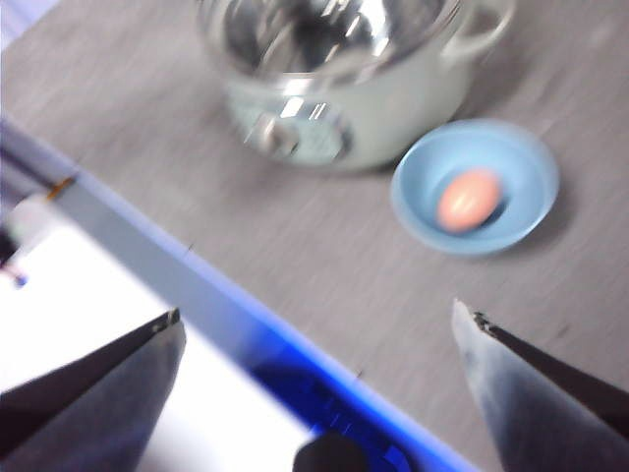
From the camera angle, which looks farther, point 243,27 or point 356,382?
point 243,27

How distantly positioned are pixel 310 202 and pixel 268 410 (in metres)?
0.20

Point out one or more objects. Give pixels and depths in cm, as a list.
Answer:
- steamer (394,98): 35.0 cm
- egg (468,201): 36.4 cm
- plate (522,162): 36.9 cm

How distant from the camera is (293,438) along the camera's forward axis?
362mm

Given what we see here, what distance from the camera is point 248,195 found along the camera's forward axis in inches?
18.54

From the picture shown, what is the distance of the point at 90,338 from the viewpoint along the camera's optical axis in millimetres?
439

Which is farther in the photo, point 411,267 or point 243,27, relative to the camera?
point 243,27

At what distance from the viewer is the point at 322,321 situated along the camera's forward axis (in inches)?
15.40

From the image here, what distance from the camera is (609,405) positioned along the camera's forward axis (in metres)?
0.08

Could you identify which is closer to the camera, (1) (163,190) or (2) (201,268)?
(2) (201,268)

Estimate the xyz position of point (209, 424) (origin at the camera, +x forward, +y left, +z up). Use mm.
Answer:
(380, 96, -162)

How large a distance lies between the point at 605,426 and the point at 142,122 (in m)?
0.58

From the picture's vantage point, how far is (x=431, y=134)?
37.9cm

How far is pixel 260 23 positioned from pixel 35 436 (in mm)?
442

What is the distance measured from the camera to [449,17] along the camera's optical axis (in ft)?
1.08

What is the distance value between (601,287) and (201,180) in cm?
39.5

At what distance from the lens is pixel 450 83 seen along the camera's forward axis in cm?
37.5

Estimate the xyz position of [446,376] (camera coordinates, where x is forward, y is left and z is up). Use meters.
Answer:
(0.347, -0.097, -0.111)
